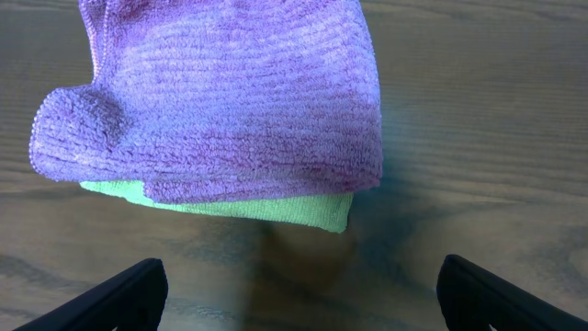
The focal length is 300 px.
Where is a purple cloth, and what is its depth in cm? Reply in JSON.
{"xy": [225, 110], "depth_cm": 15.1}
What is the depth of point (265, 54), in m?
0.175
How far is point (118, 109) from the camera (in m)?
0.147
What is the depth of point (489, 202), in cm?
19.9
